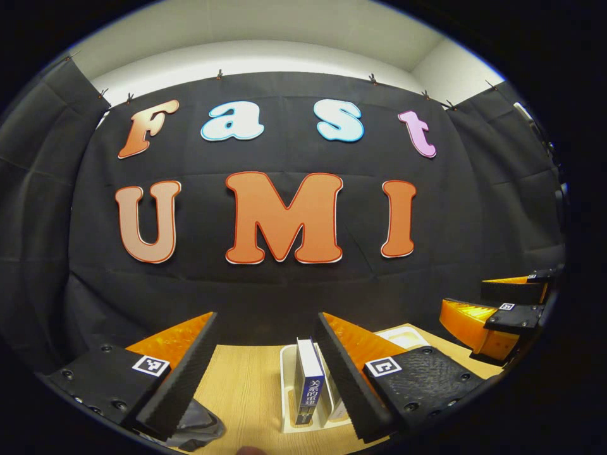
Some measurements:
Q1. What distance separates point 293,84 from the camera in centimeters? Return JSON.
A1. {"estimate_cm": 63.5}

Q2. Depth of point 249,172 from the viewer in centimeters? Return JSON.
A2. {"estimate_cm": 58.4}

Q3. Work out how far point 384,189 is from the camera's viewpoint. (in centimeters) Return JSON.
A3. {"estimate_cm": 65.8}

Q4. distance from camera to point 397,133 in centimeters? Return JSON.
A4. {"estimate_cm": 69.1}

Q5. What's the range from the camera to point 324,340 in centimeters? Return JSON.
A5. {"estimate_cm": 12.2}

